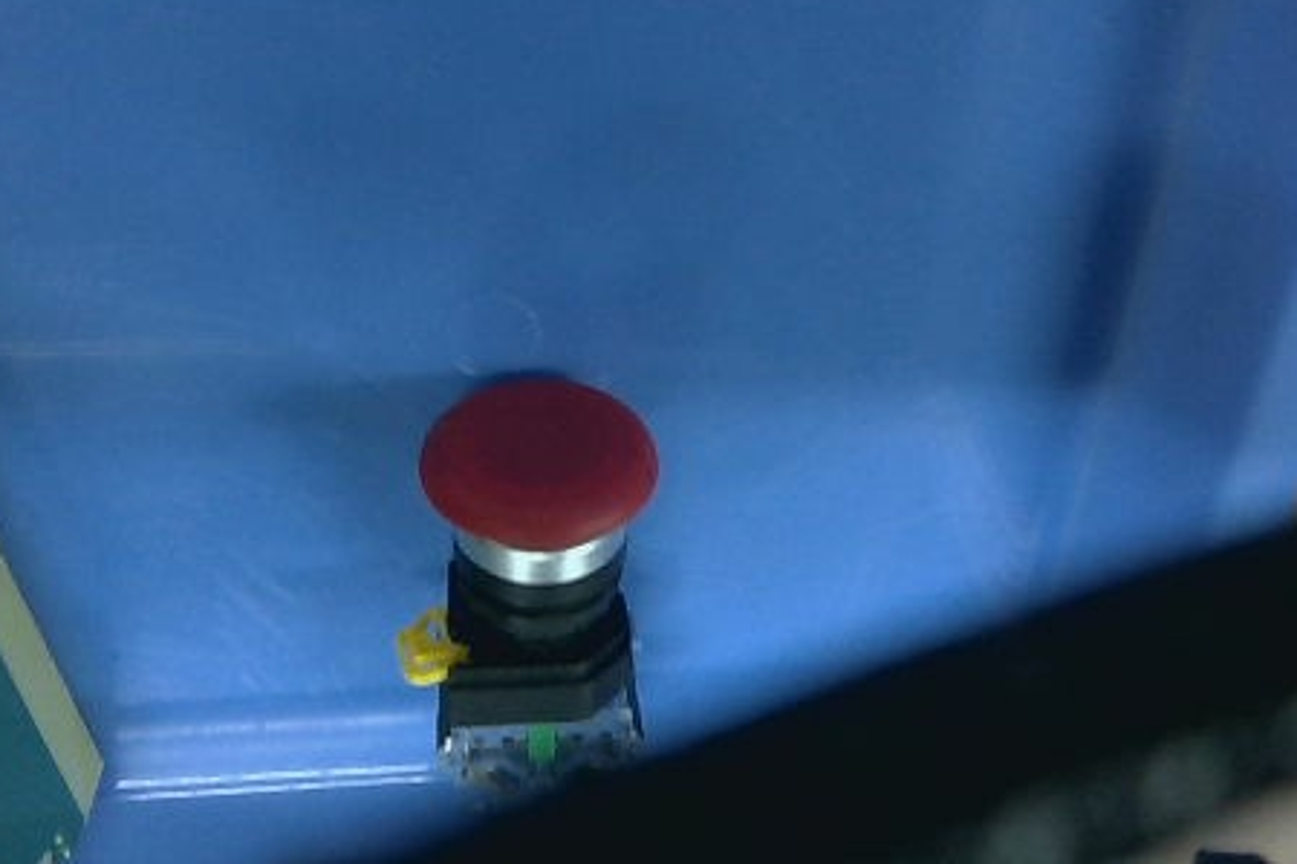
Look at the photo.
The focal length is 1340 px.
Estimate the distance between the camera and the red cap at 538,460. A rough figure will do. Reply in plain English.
Seen from the camera, the red cap at 538,460 lies at a depth of 21 cm.
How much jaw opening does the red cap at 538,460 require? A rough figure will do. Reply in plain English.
The red cap at 538,460 is approximately 4 cm in width.
